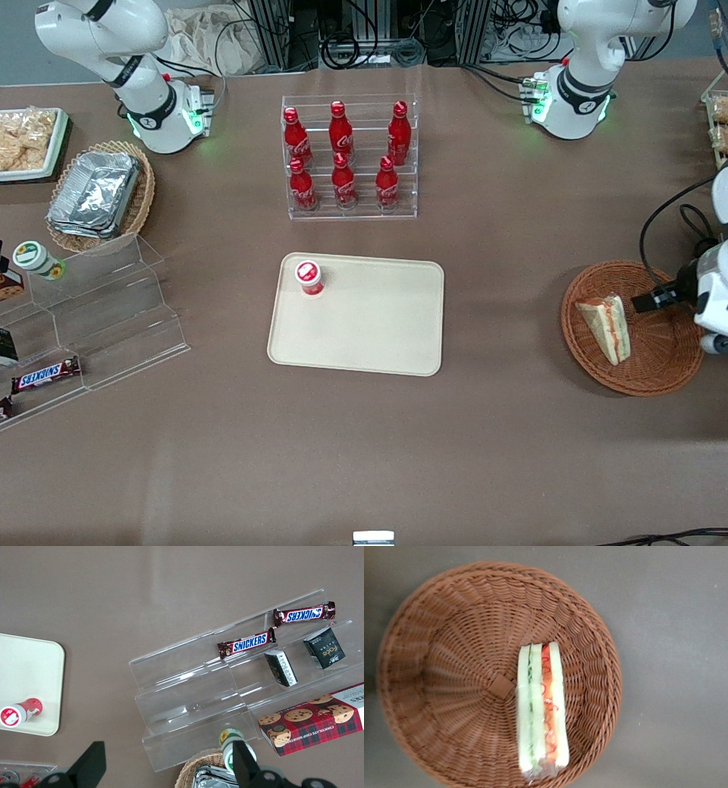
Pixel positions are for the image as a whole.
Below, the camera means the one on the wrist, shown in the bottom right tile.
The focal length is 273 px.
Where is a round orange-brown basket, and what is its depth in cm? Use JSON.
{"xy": [439, 696], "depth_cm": 36.4}
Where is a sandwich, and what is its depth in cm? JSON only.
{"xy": [542, 709], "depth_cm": 28.1}
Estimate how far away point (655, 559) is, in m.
0.323
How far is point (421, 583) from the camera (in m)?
0.343
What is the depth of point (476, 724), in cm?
37.0
